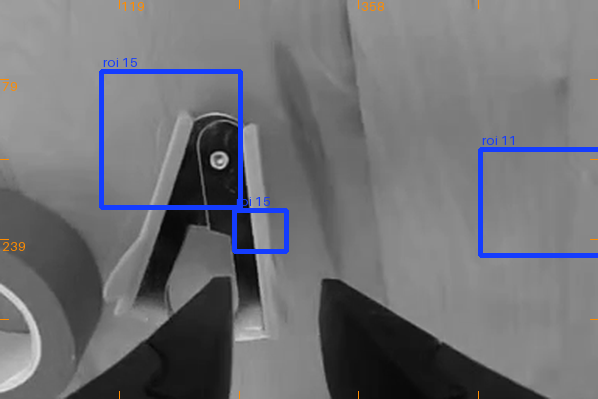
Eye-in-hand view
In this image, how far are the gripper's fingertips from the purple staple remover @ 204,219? about 2.8 cm
